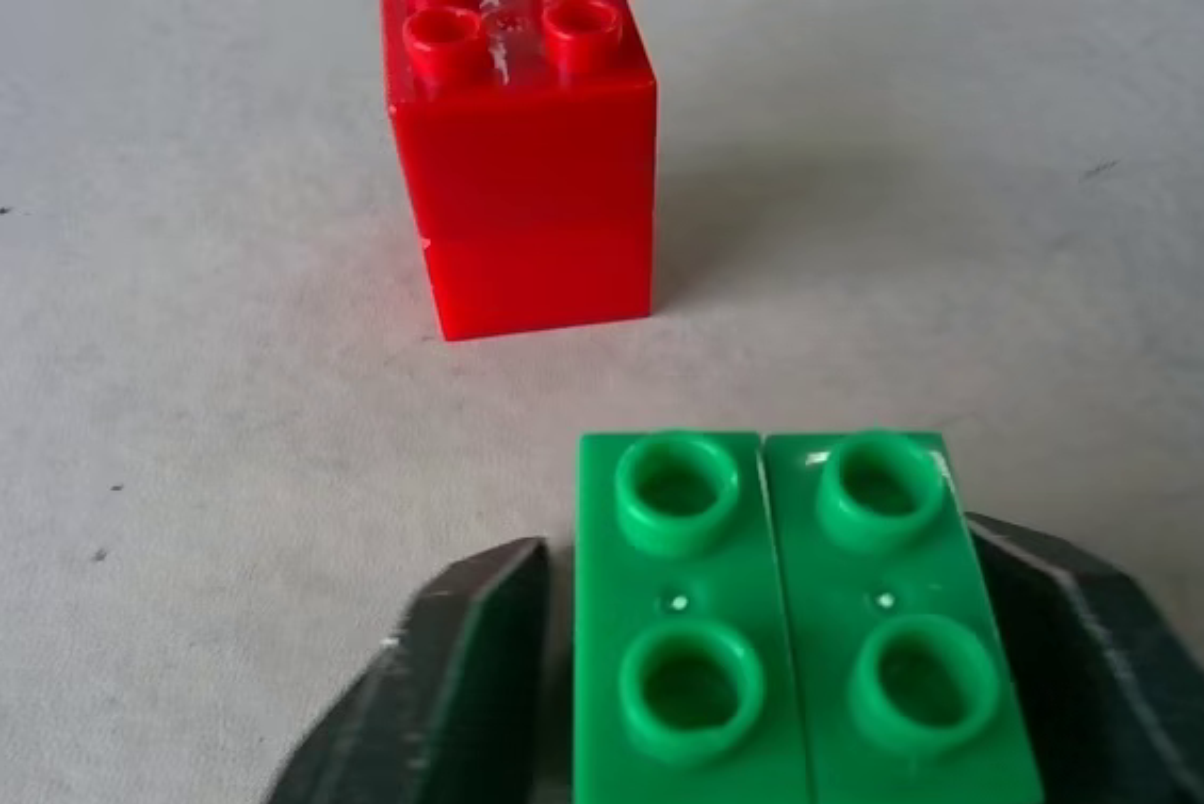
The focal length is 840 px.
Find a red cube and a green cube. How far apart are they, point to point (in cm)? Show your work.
Red cube: at (531, 173), depth ≈ 10.3 cm
Green cube: at (798, 664), depth ≈ 7.1 cm
Gap across the image ≈ 6.1 cm
Depth gap = 10.3 − 7.1 = 3.2 cm
Straight-line distance = √(gap across the image² + depth gap²) = √(6.1² + 3.2²) = 6.9 cm
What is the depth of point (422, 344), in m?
0.124
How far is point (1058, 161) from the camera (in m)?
0.152
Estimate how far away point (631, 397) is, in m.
0.120
